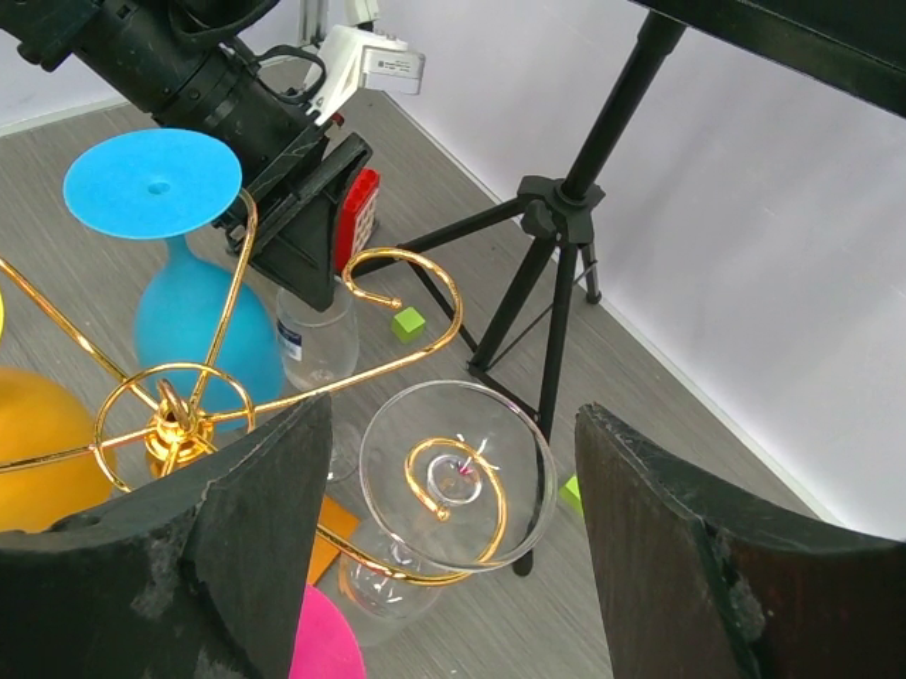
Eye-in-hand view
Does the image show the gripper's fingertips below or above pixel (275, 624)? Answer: above
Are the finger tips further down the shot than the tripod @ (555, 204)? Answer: yes
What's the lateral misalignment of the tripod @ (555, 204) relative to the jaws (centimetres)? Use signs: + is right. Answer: +6.9
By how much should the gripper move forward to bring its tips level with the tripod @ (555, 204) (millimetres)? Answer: 268
